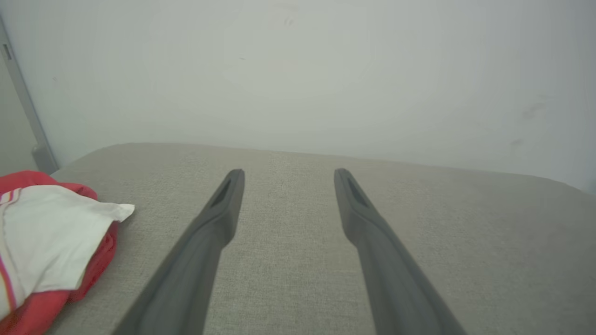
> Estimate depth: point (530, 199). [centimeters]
39.3 cm
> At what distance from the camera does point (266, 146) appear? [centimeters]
69.2 cm
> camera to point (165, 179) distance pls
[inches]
13.8 in
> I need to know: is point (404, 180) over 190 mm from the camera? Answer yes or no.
Yes
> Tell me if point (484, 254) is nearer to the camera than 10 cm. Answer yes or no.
No
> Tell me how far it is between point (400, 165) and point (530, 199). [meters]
0.235 m
